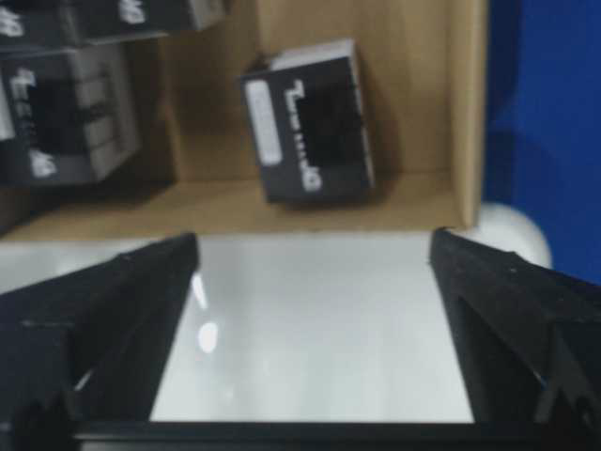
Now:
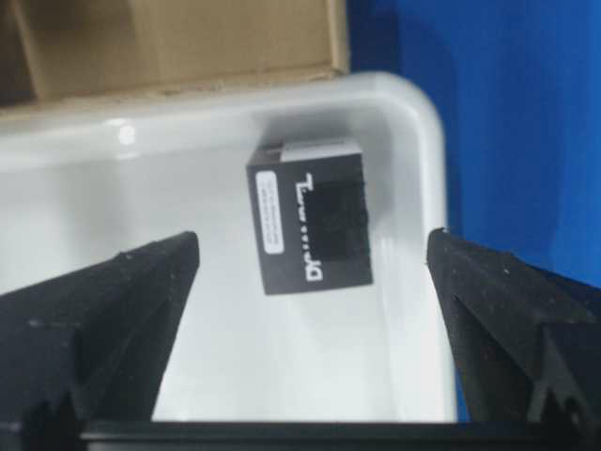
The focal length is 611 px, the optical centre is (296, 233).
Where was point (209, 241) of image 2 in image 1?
[316, 312]
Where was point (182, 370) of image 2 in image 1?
[280, 410]
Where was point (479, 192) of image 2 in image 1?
hidden
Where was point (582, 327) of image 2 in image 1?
on the gripper
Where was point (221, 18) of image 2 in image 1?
hidden
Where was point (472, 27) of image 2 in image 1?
[585, 154]
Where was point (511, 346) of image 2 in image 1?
on the gripper
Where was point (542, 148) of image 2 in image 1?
out of view
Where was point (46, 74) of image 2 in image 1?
[185, 164]
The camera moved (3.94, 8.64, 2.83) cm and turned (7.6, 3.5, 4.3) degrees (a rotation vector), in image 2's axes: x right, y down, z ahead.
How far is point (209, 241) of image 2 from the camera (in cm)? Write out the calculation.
In image 1: (316, 312)
Lens distortion: small
Without the rotation = (316, 312) rotated by (-7.6, -3.5, -4.3) degrees = (288, 396)
Shift in y = 396 - 241 = 155 px
Pixels from centre = 396 - 233 = 163 px
Depth = (focal length * move down - pixels from centre * move ahead) / shift = (611 * 8.64 - 163 * 2.83) / 155 = (5279.04 - 461.29) / 155 = 4817.75 / 155 = 31.1 cm
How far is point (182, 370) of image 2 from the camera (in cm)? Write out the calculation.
In image 1: (280, 410)
Lens distortion: small
Without the rotation = (280, 410) rotated by (-7.6, -3.5, -4.3) degrees = (258, 505)
Shift in y = 505 - 370 = 135 px
Pixels from centre = 505 - 233 = 272 px
Depth = (focal length * move down - pixels from centre * move ahead) / shift = (611 * 8.64 - 272 * 2.83) / 135 = (5279.04 - 769.76) / 135 = 4509.28 / 135 = 33.4 cm
